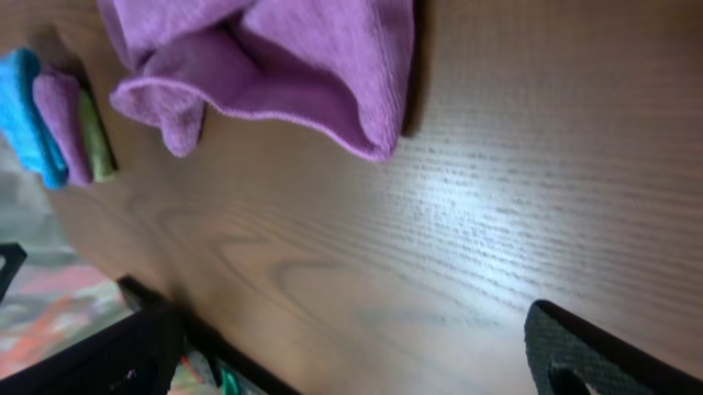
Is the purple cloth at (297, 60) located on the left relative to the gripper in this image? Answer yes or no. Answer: yes
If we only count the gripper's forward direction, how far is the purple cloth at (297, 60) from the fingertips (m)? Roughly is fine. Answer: Estimated 0.15 metres.
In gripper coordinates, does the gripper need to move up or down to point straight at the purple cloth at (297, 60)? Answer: It's up.
